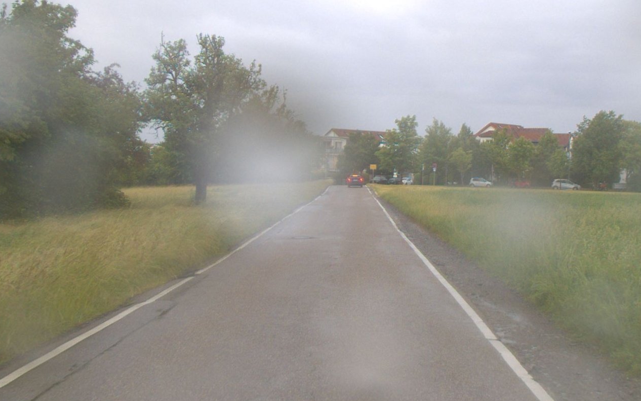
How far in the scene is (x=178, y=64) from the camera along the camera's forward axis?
1624 inches

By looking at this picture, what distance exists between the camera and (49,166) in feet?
109

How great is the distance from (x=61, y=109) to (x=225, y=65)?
12.8m

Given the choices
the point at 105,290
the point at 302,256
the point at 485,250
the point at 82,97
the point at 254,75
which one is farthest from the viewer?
the point at 254,75

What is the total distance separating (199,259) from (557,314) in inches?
308

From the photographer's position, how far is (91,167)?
35.3m

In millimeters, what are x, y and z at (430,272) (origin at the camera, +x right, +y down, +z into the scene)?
(1887, 1185, 14002)

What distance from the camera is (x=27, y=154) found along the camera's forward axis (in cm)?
2960

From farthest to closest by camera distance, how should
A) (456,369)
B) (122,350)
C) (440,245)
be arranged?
(440,245) → (122,350) → (456,369)

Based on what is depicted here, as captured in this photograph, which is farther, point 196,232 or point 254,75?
point 254,75

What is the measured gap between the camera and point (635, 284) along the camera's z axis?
856cm

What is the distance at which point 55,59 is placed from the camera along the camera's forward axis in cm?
3047

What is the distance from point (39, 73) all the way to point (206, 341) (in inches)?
854

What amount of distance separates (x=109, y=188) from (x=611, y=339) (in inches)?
1390

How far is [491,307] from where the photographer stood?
1055cm

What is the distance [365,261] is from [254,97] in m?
24.4

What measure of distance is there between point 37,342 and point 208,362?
8.14 ft

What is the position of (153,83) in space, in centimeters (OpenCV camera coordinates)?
(-864, -579, 4294)

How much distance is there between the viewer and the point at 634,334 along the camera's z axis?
7.37 m

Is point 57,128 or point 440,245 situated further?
point 57,128

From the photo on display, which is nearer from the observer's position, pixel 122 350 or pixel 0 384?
pixel 0 384

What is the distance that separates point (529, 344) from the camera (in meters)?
8.22

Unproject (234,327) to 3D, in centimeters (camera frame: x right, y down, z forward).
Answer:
(-91, 129, 886)
